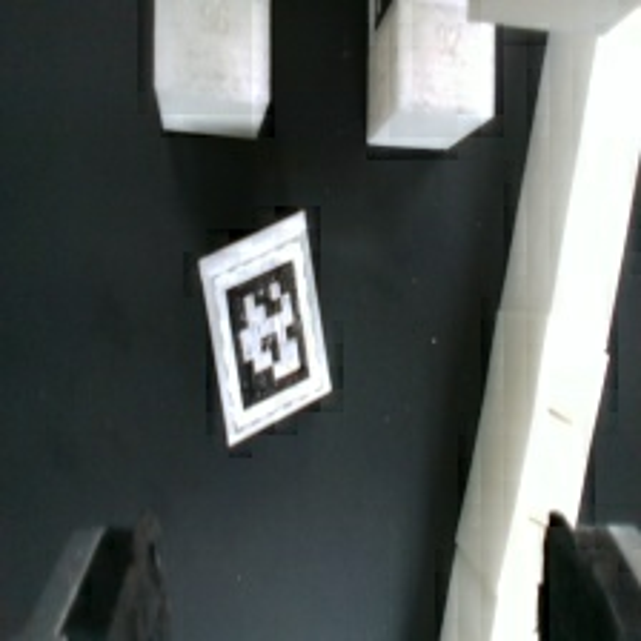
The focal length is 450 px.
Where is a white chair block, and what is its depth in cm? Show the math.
Position in the image: (213, 72)
Opposite edges: (155, 68), (267, 68)
Span in pixels = 267 - 155 = 112 px
Actual span ≈ 3.0 cm
Depth = focal length × actual span / span in pixels = 450 × 3.0 / 112 = 12.1 cm
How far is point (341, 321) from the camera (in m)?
0.161
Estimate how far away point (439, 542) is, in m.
0.167
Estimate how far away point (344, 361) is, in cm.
16.1
